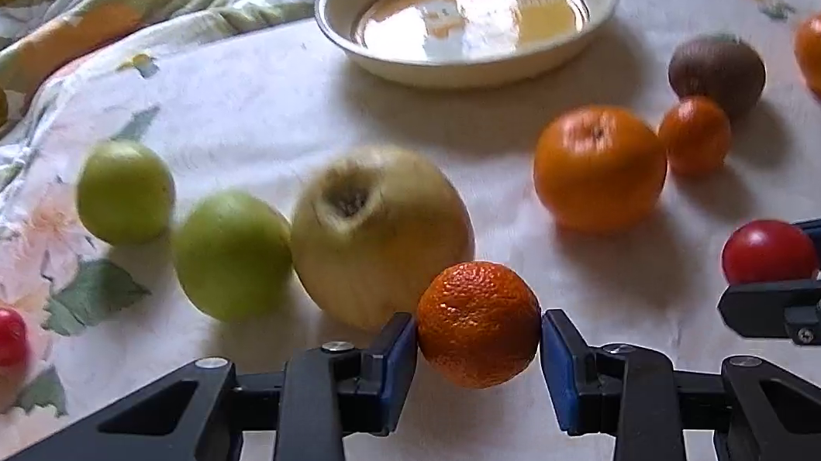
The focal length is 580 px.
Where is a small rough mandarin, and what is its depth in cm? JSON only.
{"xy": [480, 334], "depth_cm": 13.4}
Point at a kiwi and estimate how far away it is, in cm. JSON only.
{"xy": [718, 74], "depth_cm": 27.8}
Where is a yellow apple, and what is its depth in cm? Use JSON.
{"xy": [379, 232], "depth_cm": 19.2}
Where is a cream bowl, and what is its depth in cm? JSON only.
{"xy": [332, 18], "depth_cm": 35.3}
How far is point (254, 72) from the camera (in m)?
0.366
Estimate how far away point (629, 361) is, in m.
0.102
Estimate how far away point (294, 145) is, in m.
0.307
